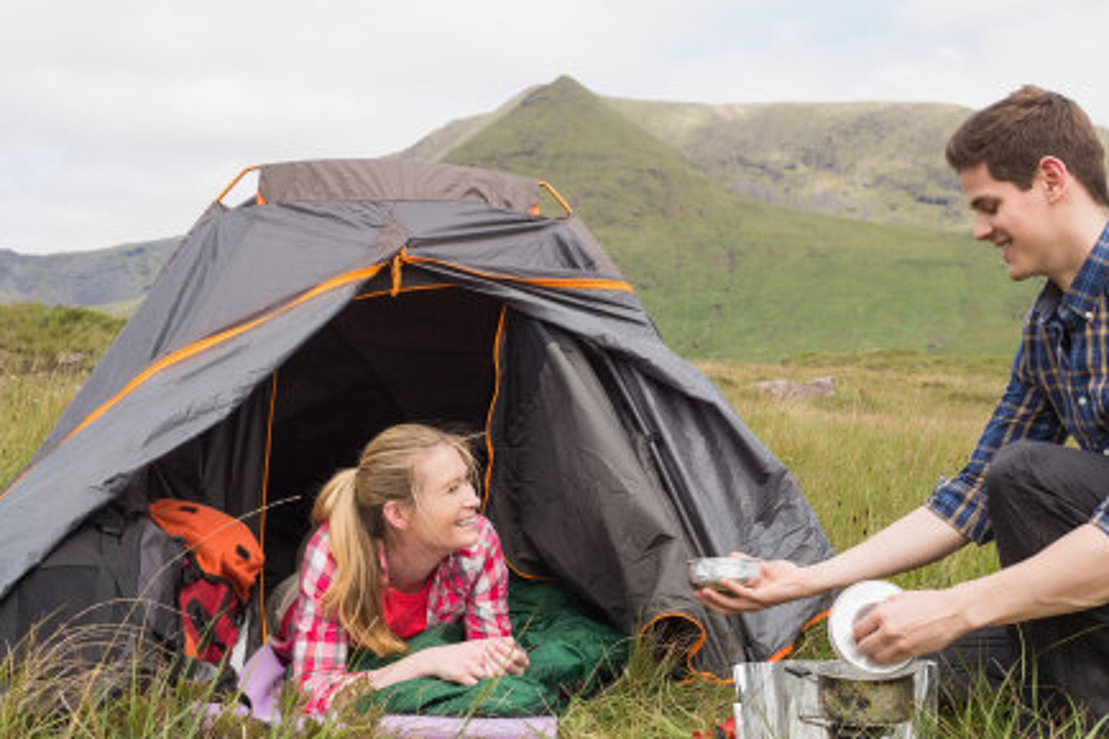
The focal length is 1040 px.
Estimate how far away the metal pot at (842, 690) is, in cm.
263.2
